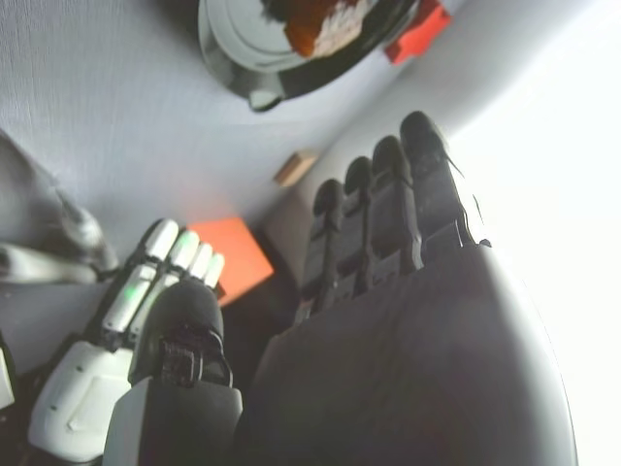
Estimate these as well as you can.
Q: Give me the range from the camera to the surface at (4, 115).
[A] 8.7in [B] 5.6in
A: B
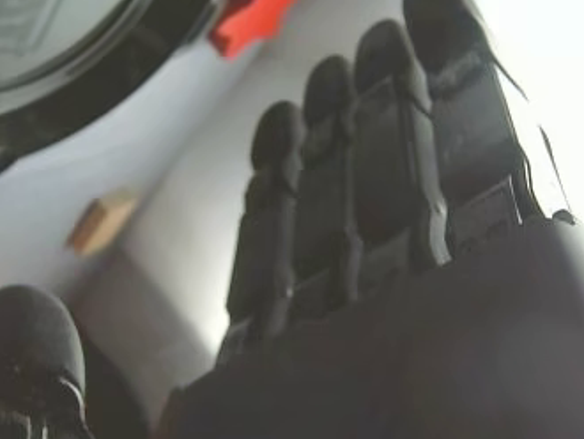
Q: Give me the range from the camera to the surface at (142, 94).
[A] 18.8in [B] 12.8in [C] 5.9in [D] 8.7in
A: B
